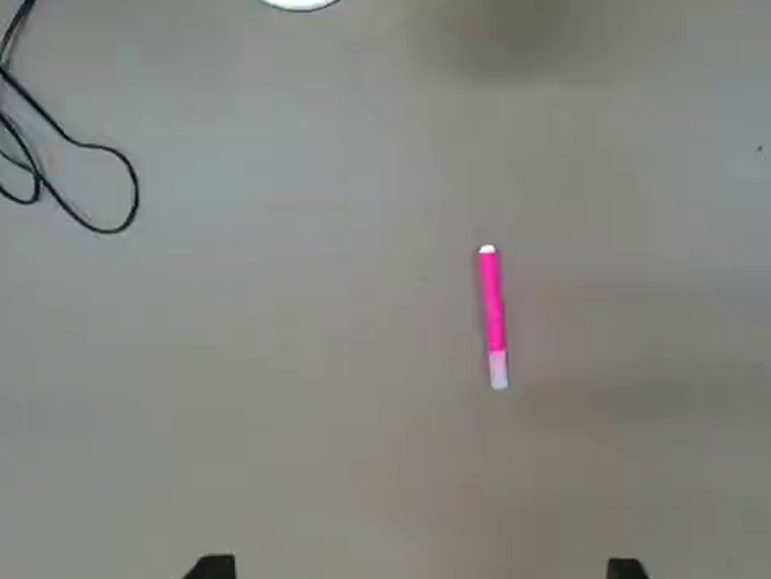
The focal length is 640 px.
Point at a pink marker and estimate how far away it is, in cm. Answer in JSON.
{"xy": [486, 255], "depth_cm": 57.2}
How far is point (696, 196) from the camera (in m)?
0.57
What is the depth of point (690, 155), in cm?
56.3
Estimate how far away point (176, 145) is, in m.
0.56
